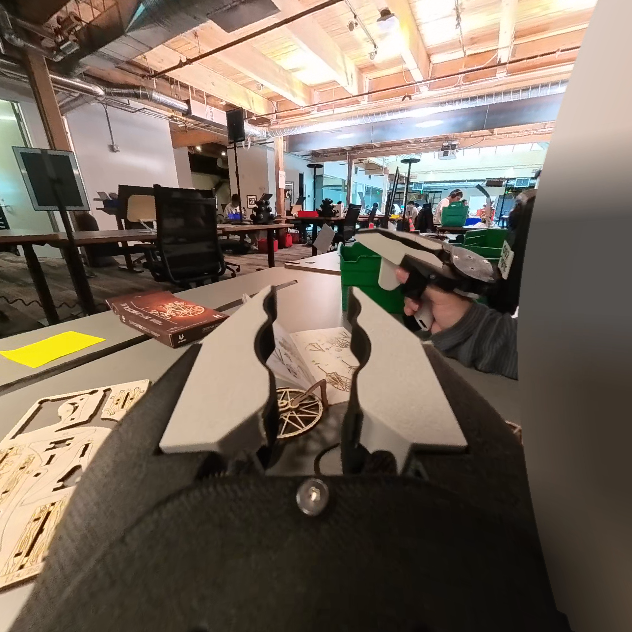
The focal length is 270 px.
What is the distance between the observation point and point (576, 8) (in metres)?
3.495

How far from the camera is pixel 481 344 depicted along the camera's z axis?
0.293 m

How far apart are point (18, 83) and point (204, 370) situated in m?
6.368

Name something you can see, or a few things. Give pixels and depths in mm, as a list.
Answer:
- wooden spoked wheel [297, 415]: 212 mm
- green bin [362, 273]: 445 mm
- yellow sticky note [51, 348]: 344 mm
- open instruction booklet [325, 355]: 331 mm
- punched-out plywood sheet [51, 444]: 200 mm
- brown kit box [167, 318]: 394 mm

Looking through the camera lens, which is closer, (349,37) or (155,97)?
(349,37)

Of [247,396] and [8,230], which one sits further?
[8,230]

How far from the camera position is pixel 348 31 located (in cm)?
405.9

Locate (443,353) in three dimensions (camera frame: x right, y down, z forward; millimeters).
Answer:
(157, 46, 326)

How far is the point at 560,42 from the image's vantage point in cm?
390.2

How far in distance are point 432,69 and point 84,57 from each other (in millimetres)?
5309

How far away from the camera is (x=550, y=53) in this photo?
384.5 centimetres

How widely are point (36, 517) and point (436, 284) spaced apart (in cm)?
34.7

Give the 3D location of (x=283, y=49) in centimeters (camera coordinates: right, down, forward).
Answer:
(-53.4, -443.1, 440.9)

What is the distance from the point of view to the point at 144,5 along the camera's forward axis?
8.371 feet

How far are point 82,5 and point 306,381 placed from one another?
17.371ft

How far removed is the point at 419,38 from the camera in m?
3.995

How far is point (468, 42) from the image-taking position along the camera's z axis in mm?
4144

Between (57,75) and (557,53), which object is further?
(557,53)
